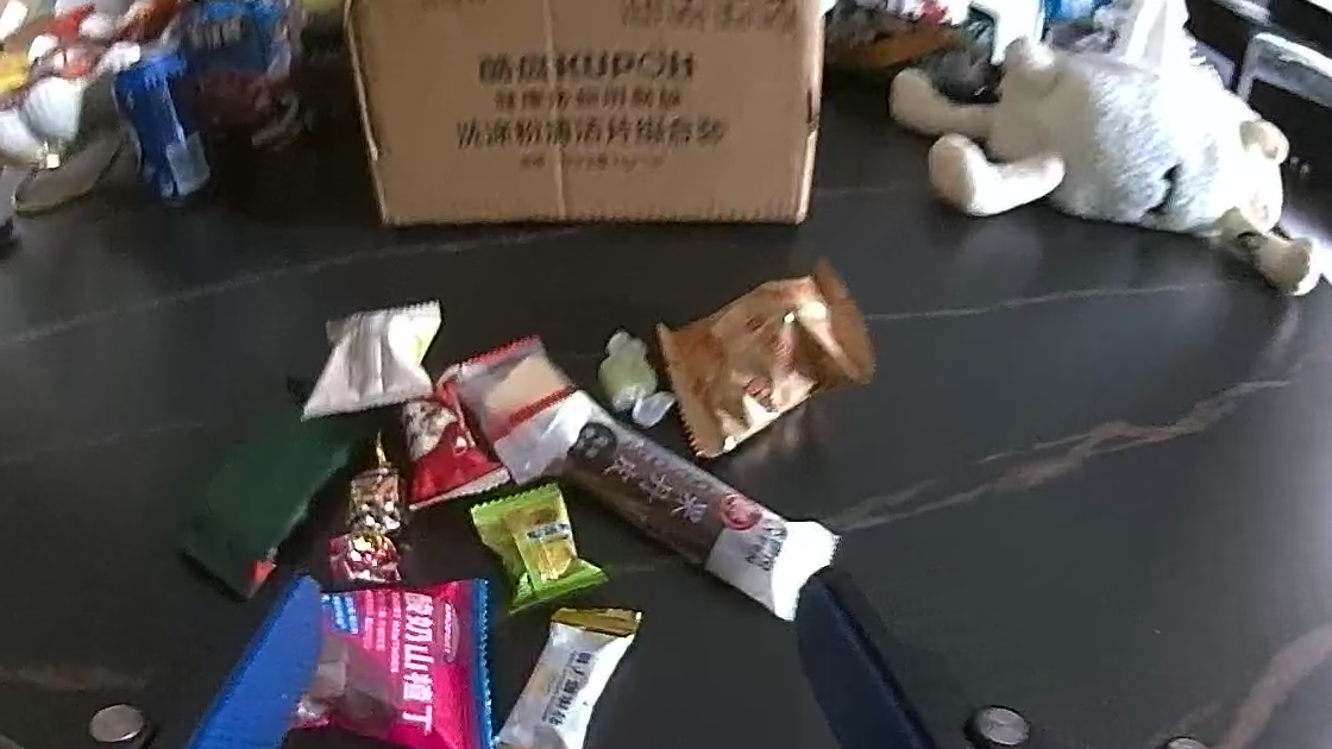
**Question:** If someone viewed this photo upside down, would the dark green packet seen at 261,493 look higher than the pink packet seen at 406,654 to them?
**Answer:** no

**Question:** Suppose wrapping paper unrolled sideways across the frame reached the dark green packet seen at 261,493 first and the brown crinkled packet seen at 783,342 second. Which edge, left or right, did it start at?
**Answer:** left

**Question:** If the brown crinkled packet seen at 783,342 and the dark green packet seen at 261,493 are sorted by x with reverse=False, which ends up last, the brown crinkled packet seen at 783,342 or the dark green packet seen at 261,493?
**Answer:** the brown crinkled packet

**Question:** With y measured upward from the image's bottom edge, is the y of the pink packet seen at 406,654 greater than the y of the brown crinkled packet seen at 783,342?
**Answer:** no

